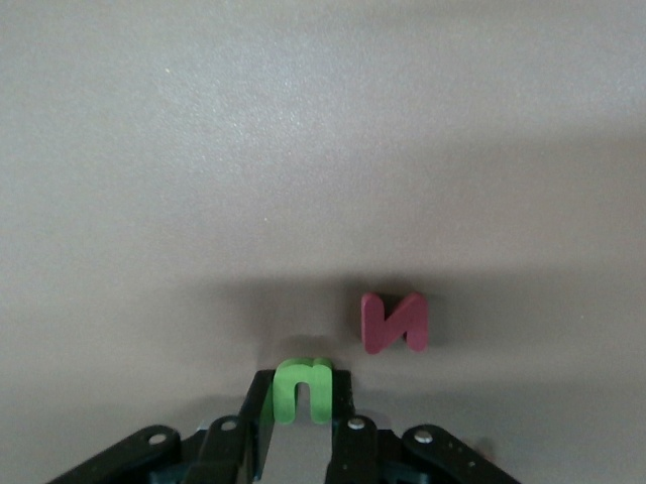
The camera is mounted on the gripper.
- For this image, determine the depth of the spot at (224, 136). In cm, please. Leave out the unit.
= 14.9
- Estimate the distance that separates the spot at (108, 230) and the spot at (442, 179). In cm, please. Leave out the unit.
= 13.2
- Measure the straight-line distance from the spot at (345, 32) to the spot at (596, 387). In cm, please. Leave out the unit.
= 17.4
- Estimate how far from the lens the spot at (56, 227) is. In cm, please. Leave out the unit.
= 15.2
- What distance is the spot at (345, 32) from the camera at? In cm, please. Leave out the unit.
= 14.6
